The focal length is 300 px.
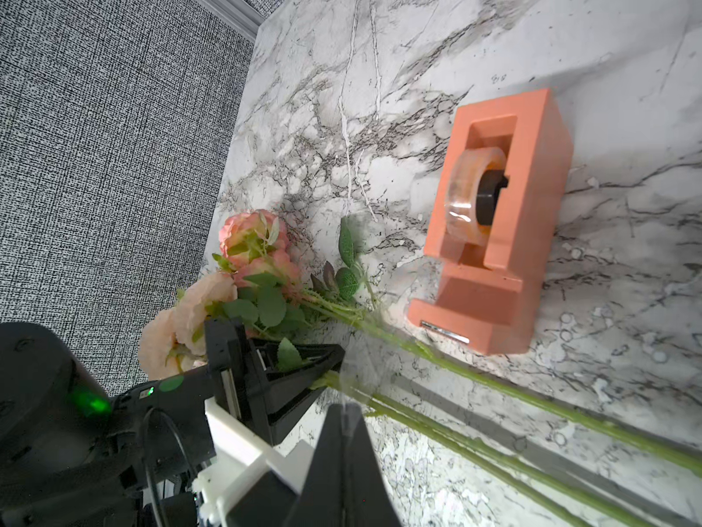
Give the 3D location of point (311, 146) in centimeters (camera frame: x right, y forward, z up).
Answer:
(-5.2, 38.0, 14.3)

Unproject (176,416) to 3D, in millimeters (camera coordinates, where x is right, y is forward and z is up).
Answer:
(-107, 180, -87)

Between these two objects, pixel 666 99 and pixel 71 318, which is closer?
pixel 666 99

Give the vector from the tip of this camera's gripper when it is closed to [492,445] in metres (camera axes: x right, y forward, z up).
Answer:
(0.083, 0.078, -0.049)

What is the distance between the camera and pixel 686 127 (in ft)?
0.462

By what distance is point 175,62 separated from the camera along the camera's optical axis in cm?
58.8

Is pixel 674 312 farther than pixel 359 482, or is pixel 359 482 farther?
pixel 674 312

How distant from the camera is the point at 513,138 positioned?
0.454 feet

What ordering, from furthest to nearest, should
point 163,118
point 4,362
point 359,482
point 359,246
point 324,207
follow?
point 163,118 > point 324,207 > point 359,246 > point 4,362 > point 359,482

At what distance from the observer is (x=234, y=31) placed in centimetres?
65.7

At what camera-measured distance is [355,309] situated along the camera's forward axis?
269 millimetres

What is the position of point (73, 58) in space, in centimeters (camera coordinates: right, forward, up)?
(-47.9, 48.9, 33.0)

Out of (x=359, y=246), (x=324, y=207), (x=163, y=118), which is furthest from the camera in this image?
(x=163, y=118)

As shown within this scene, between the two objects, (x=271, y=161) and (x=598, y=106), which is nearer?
(x=598, y=106)

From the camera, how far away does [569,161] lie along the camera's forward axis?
17.0 centimetres

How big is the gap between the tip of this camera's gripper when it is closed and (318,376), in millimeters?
137

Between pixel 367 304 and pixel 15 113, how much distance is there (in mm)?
635

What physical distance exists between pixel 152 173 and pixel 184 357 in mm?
497

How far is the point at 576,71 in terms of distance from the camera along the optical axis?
17.8cm

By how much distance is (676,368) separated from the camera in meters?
0.130

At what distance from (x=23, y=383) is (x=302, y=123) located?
0.374 meters

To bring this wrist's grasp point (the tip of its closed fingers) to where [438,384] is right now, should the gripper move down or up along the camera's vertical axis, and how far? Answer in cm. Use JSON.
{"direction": "down", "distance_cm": 2.8}

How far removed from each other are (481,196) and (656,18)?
0.135 meters

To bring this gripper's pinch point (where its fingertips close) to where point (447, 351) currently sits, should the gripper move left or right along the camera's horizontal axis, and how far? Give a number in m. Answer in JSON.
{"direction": "right", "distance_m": 0.067}

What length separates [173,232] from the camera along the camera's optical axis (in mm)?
619

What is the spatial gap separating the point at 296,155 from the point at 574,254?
1.125 feet

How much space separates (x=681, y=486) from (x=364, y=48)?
40.1cm
